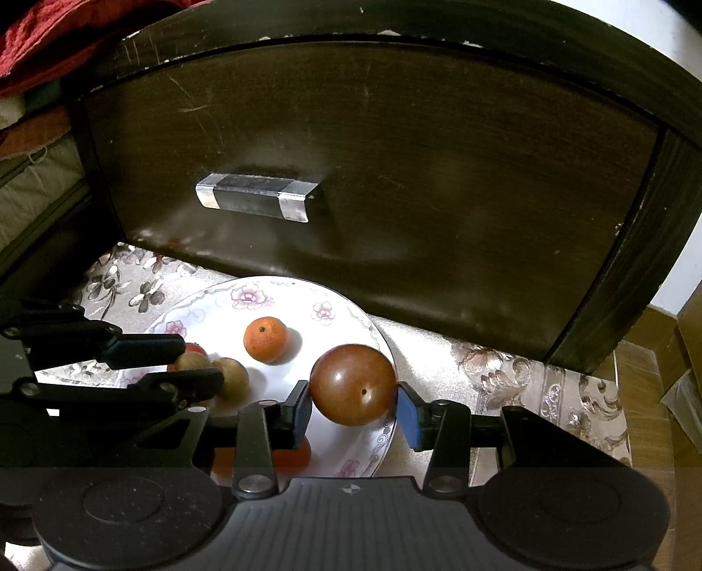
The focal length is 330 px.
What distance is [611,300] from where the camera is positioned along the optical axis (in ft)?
0.509

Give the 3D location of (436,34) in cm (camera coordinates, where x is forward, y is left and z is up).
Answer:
(10.1, -3.6, 12.0)

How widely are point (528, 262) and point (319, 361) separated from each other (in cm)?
12.9

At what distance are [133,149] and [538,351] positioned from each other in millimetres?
370

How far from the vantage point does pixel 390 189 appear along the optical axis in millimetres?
171

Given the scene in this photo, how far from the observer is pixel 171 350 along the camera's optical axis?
0.532ft

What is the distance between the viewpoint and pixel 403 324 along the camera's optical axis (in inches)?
9.19

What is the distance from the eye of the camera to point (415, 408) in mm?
102

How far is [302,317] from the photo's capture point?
0.225 m

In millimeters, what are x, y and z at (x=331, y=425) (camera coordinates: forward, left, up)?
(181, 13, -67)

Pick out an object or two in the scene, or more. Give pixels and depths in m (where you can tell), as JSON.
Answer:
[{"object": "clear handle", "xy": [259, 202]}, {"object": "dark red-brown tomato", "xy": [353, 384], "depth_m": 0.123}, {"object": "small orange", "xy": [265, 339], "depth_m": 0.200}, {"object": "floral cloth", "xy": [526, 377], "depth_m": 0.202}, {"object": "white floral plate", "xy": [210, 312], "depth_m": 0.225}]

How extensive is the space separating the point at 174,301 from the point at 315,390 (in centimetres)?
19.7

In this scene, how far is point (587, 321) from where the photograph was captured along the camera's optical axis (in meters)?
0.173

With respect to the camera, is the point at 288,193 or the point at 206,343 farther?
the point at 206,343

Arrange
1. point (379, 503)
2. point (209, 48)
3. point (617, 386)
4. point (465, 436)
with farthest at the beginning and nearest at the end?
1. point (617, 386)
2. point (209, 48)
3. point (465, 436)
4. point (379, 503)

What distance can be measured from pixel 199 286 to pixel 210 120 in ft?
0.475

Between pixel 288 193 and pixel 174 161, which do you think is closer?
pixel 288 193

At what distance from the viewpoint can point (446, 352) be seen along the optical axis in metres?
0.220
